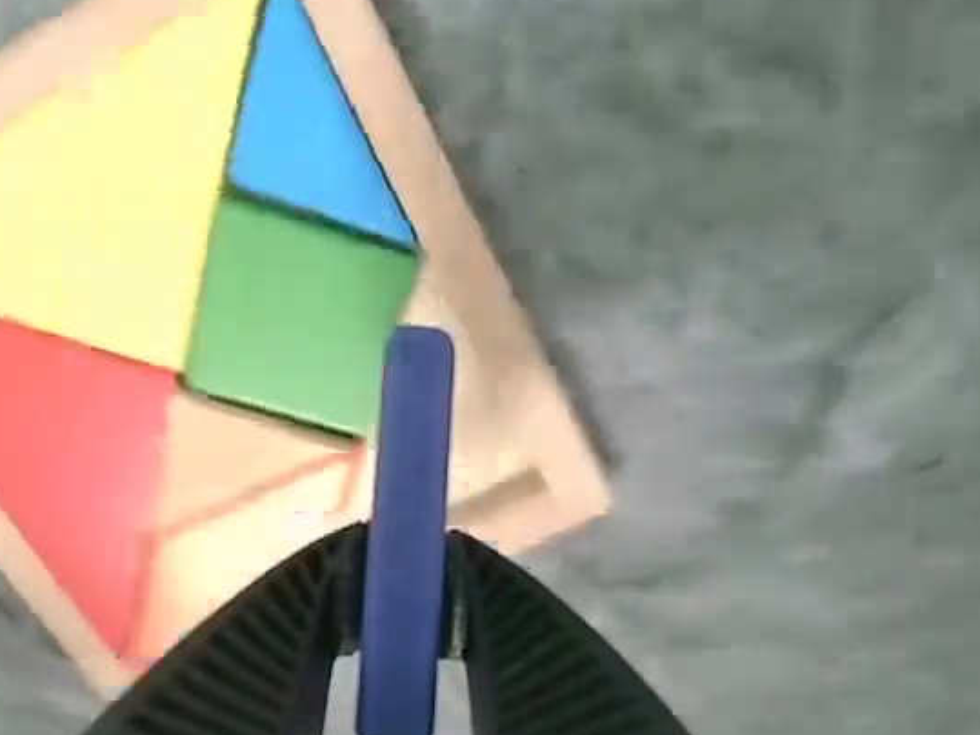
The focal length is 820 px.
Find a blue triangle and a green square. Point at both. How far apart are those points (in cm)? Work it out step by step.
Blue triangle: pixel (300, 151), depth ~ 14.3 cm
Green square: pixel (304, 297), depth ~ 15.1 cm
Difference in the image plane ~ 2.4 cm
Depth difference = 15.1 - 14.3 = 0.8 cm
Distance = sqrt(difference in the image plane**2 + depth difference**2) = sqrt(2.4**2 + 0.8**2) = 2.5 cm
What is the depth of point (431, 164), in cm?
14.1
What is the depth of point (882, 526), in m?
0.166
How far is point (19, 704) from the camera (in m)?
0.209
